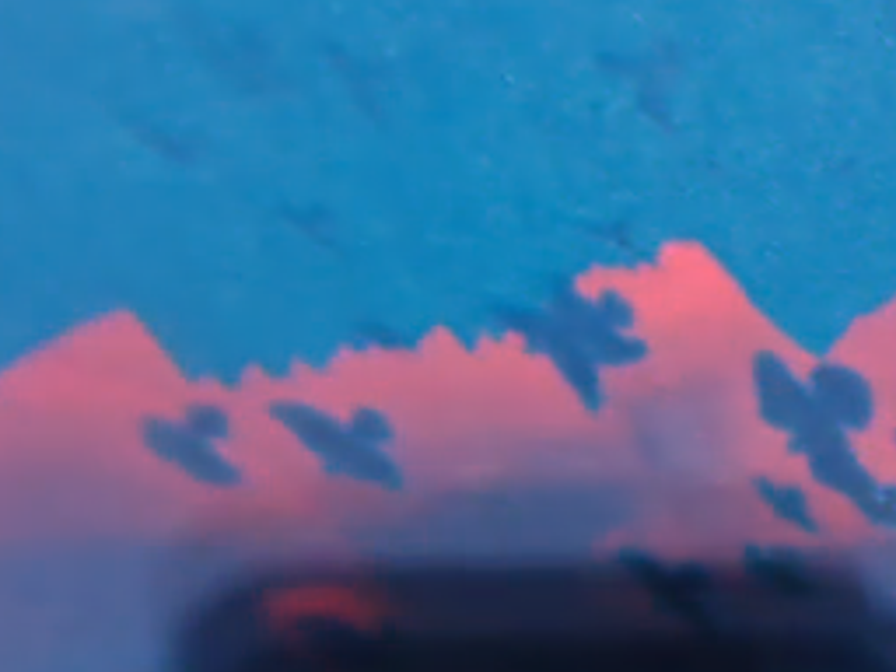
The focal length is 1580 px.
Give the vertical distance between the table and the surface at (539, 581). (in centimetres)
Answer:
0.0
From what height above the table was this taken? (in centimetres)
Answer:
20.8
